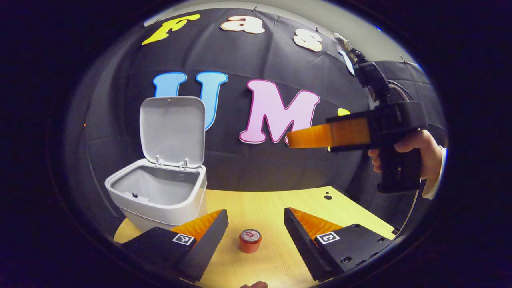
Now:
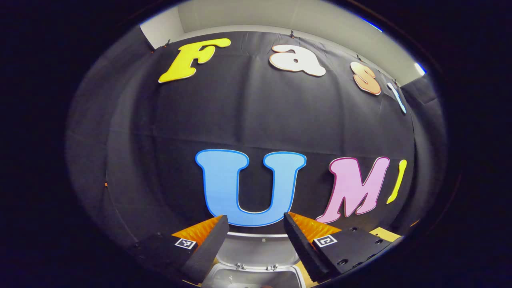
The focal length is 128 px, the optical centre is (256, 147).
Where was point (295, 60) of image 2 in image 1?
[241, 24]
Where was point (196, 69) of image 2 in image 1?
[169, 34]
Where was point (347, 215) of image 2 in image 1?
[274, 140]
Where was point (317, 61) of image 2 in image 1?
[261, 25]
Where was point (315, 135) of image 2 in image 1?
[236, 67]
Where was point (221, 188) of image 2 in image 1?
hidden
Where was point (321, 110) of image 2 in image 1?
[246, 52]
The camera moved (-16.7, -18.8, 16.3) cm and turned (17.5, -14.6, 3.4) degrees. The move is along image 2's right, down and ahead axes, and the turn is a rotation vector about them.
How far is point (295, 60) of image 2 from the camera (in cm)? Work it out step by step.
In image 1: (241, 24)
Lens distortion: too large to triangulate
Depth by eye ≈ 38.9 cm
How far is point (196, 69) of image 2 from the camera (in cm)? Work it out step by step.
In image 1: (169, 34)
Lens distortion: too large to triangulate
Depth by eye ≈ 40.0 cm
